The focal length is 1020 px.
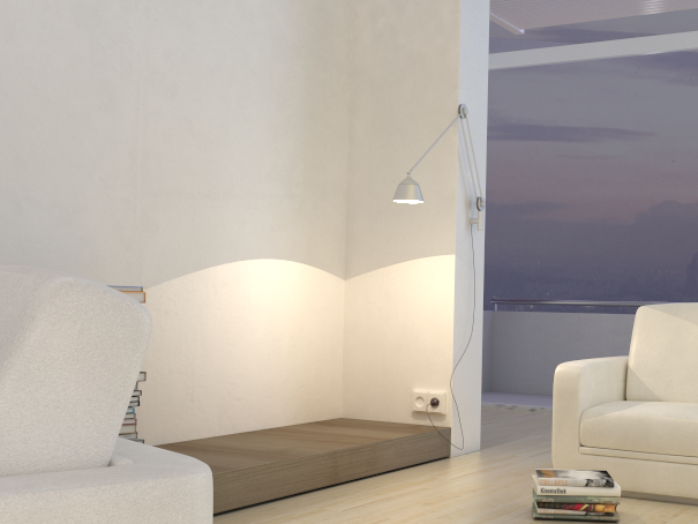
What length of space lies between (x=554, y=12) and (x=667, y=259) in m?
4.23

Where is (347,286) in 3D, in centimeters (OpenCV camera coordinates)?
(0, 14, 584)

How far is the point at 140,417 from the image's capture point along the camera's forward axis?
4545 millimetres

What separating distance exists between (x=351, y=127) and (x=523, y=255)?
6520 millimetres

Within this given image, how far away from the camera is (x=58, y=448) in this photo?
4.67 feet

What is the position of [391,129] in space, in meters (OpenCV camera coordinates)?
(0.24, -0.74, 5.72)

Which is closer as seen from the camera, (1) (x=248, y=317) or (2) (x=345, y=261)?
(1) (x=248, y=317)

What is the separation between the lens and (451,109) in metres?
5.52

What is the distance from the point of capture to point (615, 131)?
1220 cm

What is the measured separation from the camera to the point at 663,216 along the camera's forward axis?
12227 millimetres

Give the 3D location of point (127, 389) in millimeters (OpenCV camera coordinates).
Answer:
(-314, 182, 1487)

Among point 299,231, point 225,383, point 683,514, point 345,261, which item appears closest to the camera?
point 683,514

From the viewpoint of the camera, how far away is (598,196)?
39.9ft

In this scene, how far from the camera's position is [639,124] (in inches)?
482

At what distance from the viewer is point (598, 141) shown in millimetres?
12175

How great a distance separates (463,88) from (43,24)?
7.50 feet

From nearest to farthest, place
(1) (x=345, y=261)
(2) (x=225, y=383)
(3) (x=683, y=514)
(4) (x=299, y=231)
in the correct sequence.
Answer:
1. (3) (x=683, y=514)
2. (2) (x=225, y=383)
3. (4) (x=299, y=231)
4. (1) (x=345, y=261)

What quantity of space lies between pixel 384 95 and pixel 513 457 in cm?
213

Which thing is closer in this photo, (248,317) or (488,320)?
(248,317)

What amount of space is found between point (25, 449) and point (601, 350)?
25.8 ft

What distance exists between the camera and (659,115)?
12266 millimetres

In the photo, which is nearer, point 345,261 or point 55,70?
point 55,70

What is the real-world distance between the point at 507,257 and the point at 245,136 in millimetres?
7289
